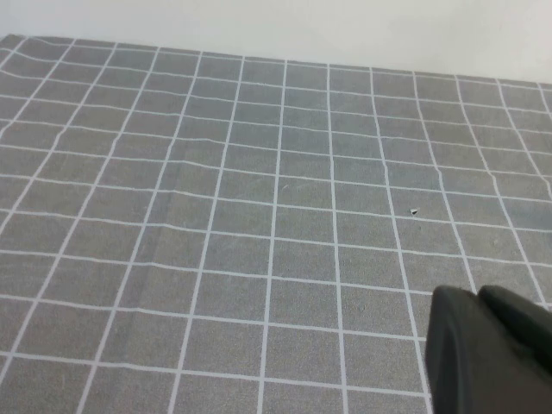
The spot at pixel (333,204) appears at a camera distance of 440 millimetres.
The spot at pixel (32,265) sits 367 millimetres from the camera.
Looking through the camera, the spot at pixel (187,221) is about 411 millimetres away.
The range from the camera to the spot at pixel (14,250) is 376 millimetres.
